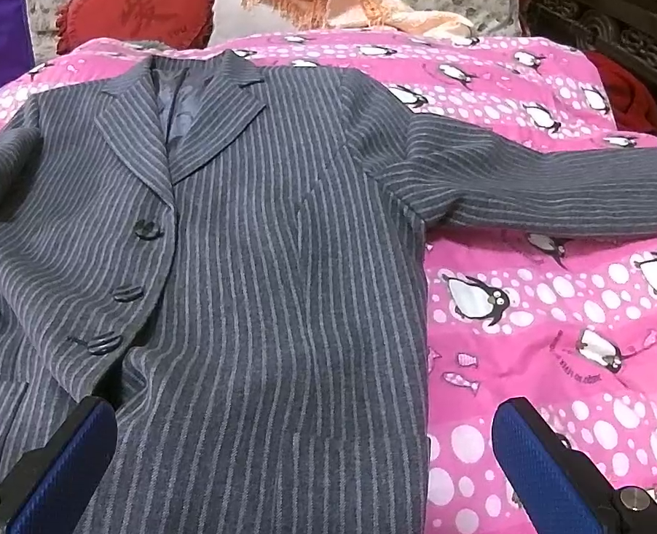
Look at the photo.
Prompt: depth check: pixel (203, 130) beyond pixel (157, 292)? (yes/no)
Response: yes

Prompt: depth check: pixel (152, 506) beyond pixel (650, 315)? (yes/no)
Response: no

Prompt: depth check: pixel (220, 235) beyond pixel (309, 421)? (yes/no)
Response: yes

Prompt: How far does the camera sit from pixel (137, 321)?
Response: 0.269 metres

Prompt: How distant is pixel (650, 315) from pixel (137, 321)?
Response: 0.386 metres

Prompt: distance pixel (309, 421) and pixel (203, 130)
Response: 0.325 metres

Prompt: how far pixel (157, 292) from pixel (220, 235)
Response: 0.069 metres

